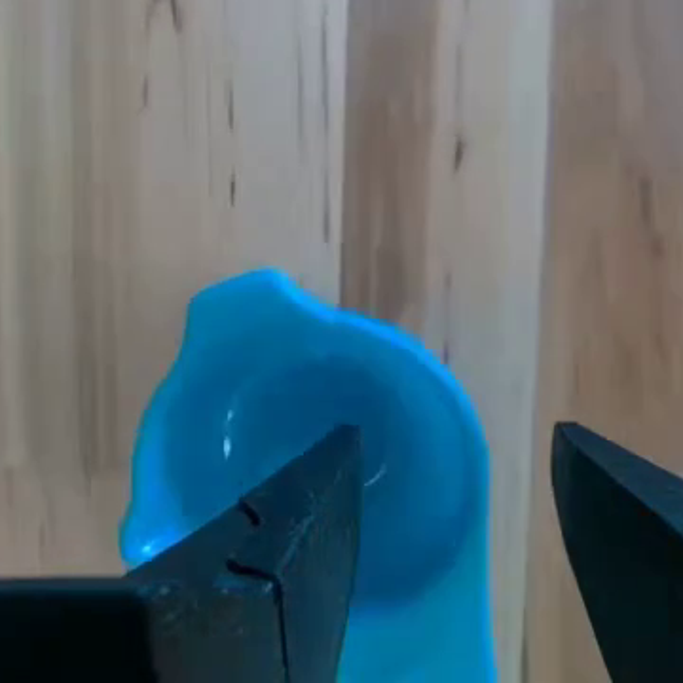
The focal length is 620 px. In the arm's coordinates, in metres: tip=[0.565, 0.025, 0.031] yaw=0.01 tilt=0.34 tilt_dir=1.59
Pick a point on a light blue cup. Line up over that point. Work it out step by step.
Light blue cup: pixel (291, 369)
Where the gripper would land: (458, 434)
Error right in the image ~ -0.033 m
Error up in the image ~ 0.013 m
Image right, in the arm's axes = (cos(yaw), sin(yaw)) = (cos(0.01), sin(0.01)) = (1.000, 0.010)
Image up, in the arm's axes = (-sin(yaw), cos(yaw)) = (-0.010, 1.000)
Move = error right * image right + error up * image up = -0.033 * (1.000, 0.010) + 0.013 * (-0.010, 1.000) = (-0.033, 0.013) m
Goal = tip + move = (0.565, 0.025) + (-0.033, 0.013) = (0.532, 0.038) m
Length of the move = sqrt((-0.033)**2 + 0.013**2) = 0.035 m
Lined up before moving (within 0.02 m)? 0.035 >= 0.02, so no
